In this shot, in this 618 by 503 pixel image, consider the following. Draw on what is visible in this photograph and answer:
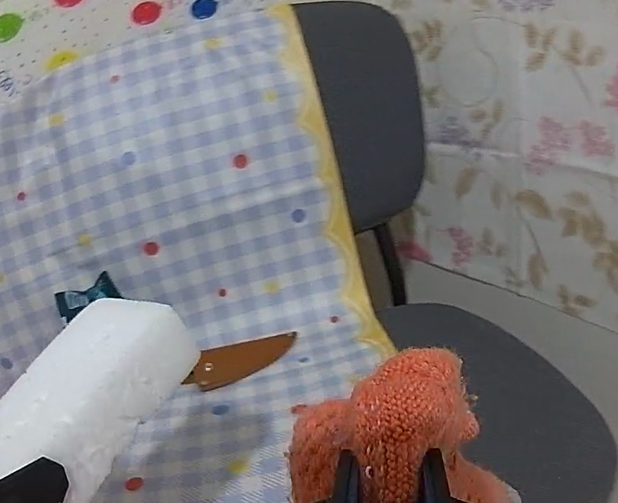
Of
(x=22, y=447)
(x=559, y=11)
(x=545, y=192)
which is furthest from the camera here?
(x=545, y=192)

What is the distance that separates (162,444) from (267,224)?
255 millimetres

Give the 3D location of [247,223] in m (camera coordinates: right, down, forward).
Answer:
(-0.066, -0.031, 0.538)

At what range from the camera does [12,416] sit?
0.17m

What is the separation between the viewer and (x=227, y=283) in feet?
1.80

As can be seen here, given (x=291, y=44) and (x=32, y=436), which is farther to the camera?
(x=291, y=44)

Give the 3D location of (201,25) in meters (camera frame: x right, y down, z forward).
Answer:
(-0.129, -0.262, 0.530)

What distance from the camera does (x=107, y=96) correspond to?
1.658 feet

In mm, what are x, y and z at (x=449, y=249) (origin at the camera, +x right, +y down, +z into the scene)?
(201, -5, 707)

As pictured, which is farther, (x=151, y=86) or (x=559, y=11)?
(x=151, y=86)

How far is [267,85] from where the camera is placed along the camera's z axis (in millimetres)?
527

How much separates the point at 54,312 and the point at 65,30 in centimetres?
43.6

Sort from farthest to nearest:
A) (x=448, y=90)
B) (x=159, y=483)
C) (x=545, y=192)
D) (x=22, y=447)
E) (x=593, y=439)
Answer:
(x=448, y=90), (x=545, y=192), (x=159, y=483), (x=593, y=439), (x=22, y=447)

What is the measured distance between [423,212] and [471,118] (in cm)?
17.7

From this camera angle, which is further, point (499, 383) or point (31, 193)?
point (31, 193)

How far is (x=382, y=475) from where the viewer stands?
4.14 inches

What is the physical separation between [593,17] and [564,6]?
37 mm

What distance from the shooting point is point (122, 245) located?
1.699 feet

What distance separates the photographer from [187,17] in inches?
29.44

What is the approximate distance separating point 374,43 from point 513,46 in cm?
15.6

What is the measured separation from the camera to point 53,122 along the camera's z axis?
0.49 meters

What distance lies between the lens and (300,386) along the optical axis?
439mm

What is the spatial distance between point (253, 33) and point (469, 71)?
261 mm
